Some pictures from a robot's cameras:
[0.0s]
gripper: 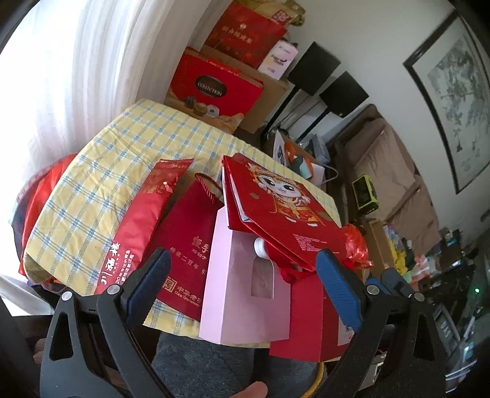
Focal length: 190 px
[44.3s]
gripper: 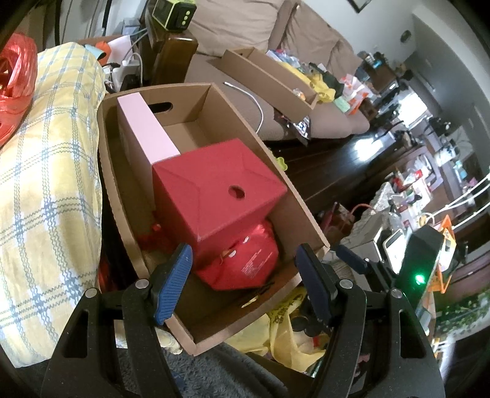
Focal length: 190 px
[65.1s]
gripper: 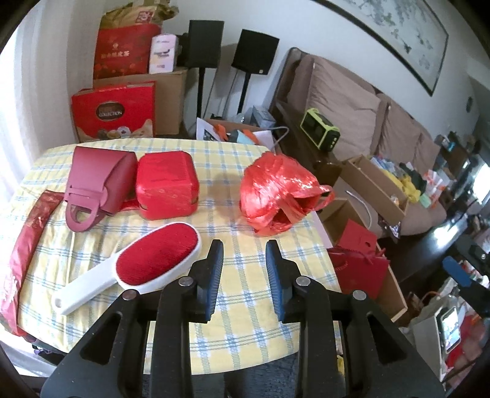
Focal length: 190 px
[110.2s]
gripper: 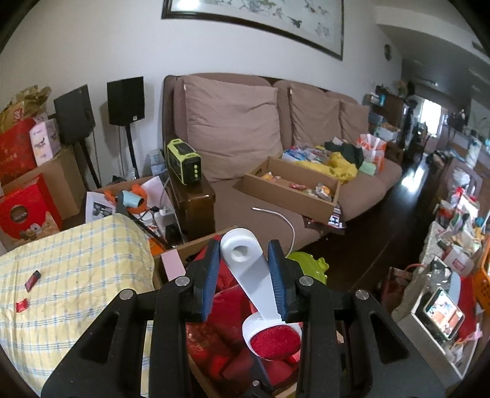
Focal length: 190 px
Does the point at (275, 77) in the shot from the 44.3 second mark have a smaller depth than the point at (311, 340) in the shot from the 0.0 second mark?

no

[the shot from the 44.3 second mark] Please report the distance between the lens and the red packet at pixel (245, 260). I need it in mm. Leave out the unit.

268

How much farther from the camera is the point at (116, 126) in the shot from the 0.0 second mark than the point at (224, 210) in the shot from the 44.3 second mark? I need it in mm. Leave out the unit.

84

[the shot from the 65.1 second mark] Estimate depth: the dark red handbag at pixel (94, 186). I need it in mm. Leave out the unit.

190

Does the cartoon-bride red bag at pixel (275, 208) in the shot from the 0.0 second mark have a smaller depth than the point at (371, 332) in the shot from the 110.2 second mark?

no

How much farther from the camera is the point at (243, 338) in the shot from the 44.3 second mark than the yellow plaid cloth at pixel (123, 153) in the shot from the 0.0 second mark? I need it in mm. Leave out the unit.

196

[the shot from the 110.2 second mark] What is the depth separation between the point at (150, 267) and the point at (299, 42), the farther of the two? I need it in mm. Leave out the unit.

765

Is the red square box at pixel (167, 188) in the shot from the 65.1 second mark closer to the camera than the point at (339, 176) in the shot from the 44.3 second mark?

yes

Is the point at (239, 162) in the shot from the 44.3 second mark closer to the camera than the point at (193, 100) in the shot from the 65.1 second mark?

yes

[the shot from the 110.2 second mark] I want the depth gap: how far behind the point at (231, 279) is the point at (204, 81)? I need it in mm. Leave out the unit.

428

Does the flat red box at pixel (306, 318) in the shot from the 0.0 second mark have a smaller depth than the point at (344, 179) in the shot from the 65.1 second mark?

yes

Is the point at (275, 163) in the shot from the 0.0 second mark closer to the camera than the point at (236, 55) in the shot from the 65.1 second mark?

yes

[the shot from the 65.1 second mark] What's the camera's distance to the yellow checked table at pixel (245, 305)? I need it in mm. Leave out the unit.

184

